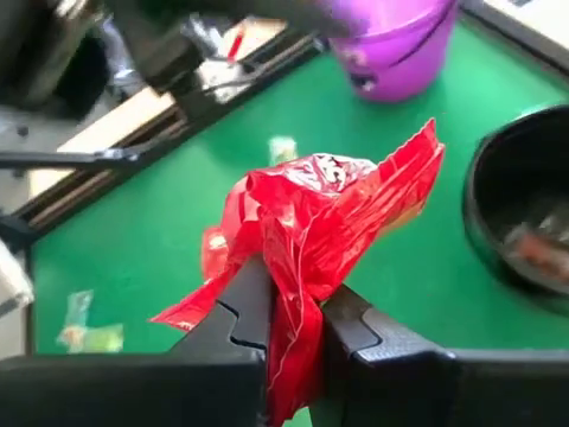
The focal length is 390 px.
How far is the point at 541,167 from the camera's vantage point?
342mm

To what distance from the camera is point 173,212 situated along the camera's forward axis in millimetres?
528

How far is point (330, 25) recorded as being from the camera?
0.12 metres

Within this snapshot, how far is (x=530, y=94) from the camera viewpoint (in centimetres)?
43.2

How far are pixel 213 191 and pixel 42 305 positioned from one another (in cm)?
30.4

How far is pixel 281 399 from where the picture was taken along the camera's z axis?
0.244 ft

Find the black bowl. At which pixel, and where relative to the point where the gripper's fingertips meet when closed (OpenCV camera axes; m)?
(558, 225), offset (0.229, -0.007, 0.233)

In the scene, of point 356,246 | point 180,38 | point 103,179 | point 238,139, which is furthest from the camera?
point 103,179

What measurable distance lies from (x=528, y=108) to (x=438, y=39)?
0.12m

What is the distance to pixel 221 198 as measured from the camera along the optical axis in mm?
510

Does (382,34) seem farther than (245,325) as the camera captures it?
Yes

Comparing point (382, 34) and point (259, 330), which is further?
point (382, 34)

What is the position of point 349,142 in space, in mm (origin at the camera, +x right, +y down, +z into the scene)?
(78, -87, 484)

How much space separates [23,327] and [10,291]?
2.35 inches

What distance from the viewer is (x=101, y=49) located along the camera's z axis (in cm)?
14.9

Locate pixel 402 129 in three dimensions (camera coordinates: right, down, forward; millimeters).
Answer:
(138, -99, 466)

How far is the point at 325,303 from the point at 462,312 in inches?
12.82

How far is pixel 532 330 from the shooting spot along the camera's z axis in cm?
33.5
